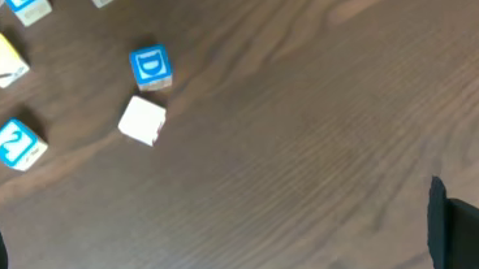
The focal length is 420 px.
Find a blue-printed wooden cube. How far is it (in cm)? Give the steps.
Pixel: (150, 59)
Endpoints: (145, 48), (158, 88)
Span in the image = sqrt((158 - 145)^2 + (88 - 48)^2) = 42 px
Actual span ≈ 3.8 cm
Depth = focal length * actual span / span in the image = 420 * 3.8 / 42 = 38.0 cm
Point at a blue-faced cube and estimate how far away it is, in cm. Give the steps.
Pixel: (17, 146)
Endpoints: (2, 162), (31, 130)
Span in the image = sqrt((31 - 2)^2 + (162 - 130)^2) = 43 px
Actual span ≈ 3.3 cm
Depth = focal length * actual span / span in the image = 420 * 3.3 / 43 = 32.2 cm
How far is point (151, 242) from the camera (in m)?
0.357
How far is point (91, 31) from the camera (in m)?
0.404
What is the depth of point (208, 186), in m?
0.375
